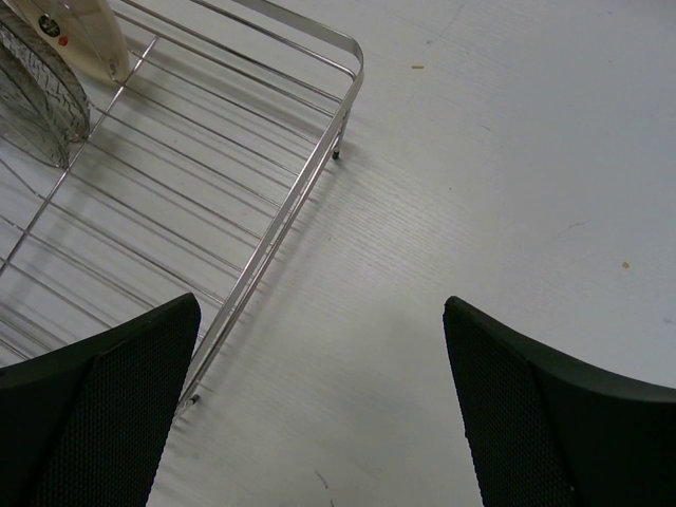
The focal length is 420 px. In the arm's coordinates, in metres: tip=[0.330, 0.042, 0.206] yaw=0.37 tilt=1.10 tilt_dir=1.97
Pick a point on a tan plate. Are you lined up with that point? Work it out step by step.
Tan plate: pixel (80, 29)
Spot straight below the gripper: (346, 329)
Error right in the picture: about -0.221 m
Error up in the picture: about 0.244 m
Picture right, in the arm's axes = (cos(yaw), sin(yaw)) = (cos(0.37), sin(0.37)) = (0.932, 0.362)
Picture up, in the arm's axes = (-sin(yaw), cos(yaw)) = (-0.362, 0.932)
Move = error right * picture right + error up * picture up = -0.221 * (0.932, 0.362) + 0.244 * (-0.362, 0.932) = (-0.294, 0.147) m
Target = tip + move = (0.330, 0.042) + (-0.294, 0.147) = (0.036, 0.189) m
Distance to move = sqrt((-0.294)^2 + 0.147^2) = 0.329 m
Lined up (within 0.02 m)? 0.329 >= 0.02, so no
